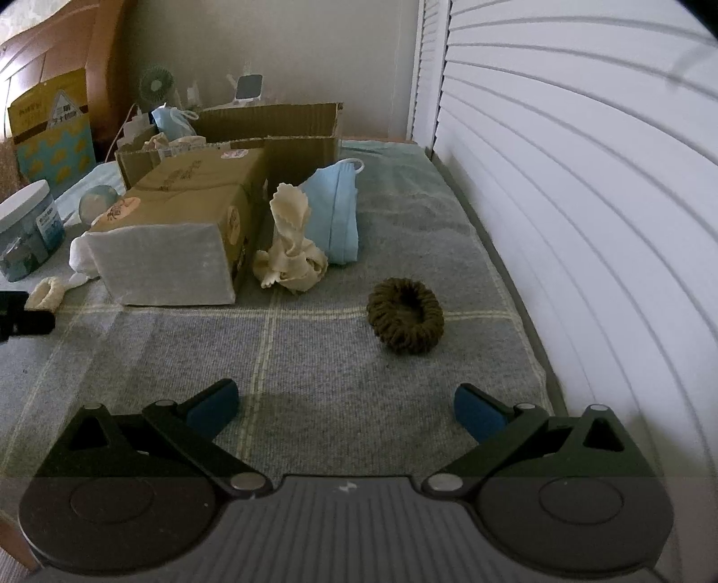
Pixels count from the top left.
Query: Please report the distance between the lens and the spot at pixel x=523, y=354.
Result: roughly 17.1 cm
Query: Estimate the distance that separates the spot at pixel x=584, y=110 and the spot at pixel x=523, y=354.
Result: roughly 14.6 cm
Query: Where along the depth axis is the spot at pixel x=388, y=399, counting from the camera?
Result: roughly 15.1 cm
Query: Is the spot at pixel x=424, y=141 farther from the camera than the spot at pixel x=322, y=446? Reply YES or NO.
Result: YES
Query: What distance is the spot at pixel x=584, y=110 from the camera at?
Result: roughly 12.6 cm
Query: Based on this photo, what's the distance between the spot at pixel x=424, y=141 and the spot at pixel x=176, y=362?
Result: roughly 50.1 cm
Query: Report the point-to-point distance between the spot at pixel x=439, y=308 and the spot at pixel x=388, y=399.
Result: roughly 5.7 cm
